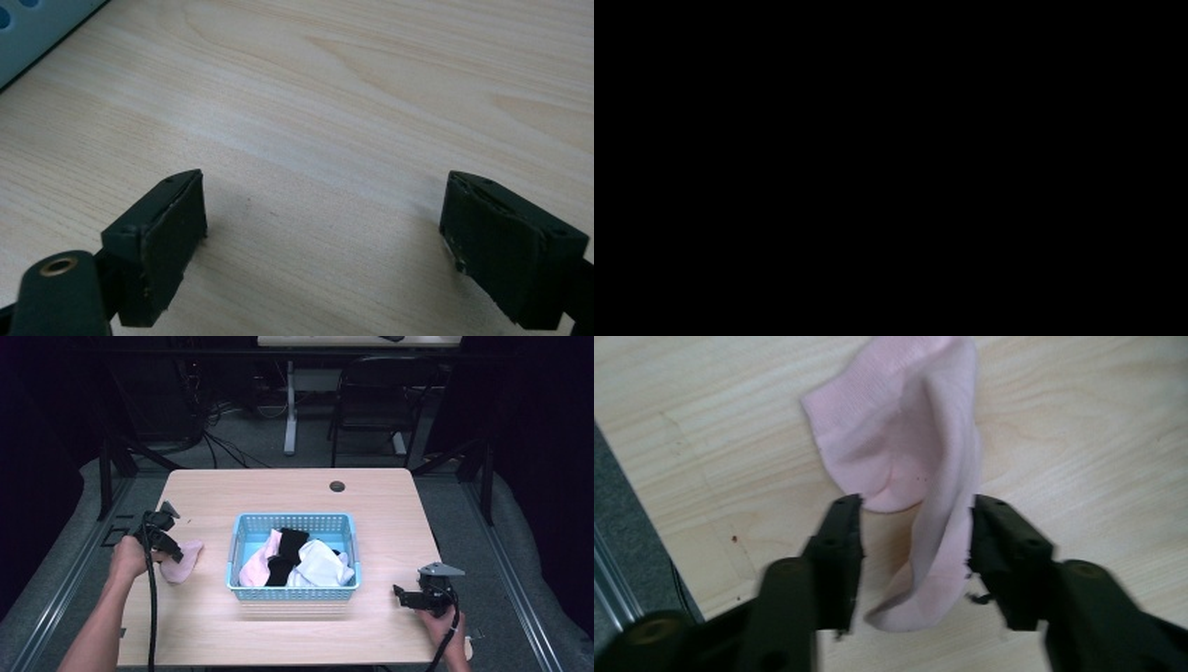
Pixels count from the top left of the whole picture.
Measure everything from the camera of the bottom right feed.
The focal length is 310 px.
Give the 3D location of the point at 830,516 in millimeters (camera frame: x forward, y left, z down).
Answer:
(91, 18, 4)

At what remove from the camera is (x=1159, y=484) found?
0.156 m

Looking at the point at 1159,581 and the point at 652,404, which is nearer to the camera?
the point at 652,404

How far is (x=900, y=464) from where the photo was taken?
5.89 inches

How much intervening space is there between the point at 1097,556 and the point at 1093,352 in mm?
103

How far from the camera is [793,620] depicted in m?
0.056

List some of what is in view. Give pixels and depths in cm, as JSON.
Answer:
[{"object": "sock", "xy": [910, 455], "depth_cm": 14.9}]

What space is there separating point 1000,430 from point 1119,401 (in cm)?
6.0

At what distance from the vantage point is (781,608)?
0.193ft

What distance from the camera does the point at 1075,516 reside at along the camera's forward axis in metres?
0.157

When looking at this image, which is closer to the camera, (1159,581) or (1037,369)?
(1037,369)

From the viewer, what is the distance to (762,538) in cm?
15.3

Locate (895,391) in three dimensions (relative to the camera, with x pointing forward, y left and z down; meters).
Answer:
(0.144, -0.002, -0.053)

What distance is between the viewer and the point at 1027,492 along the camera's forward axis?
0.154 meters

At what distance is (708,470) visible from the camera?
0.482 feet

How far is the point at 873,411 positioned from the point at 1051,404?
0.087 m
